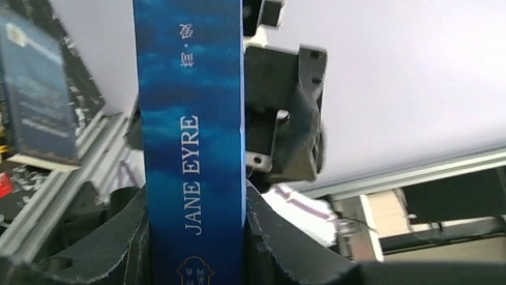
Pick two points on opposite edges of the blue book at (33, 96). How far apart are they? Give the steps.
True span ~ 21.6 cm
Endpoints: (21, 16), (45, 168)
Apparent span = sqrt((45 - 21)**2 + (168 - 16)**2) = 154 px
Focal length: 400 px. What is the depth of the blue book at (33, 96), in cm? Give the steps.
Distance = focal length * true span / apparent span = 400 * 21.6 / 154 = 56.1 cm
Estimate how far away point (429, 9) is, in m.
0.646
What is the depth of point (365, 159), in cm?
80.9
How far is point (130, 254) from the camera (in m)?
0.089
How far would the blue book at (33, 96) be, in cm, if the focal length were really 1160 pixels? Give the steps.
Distance = focal length * true span / apparent span = 1160 * 21.6 / 154 = 162.7 cm
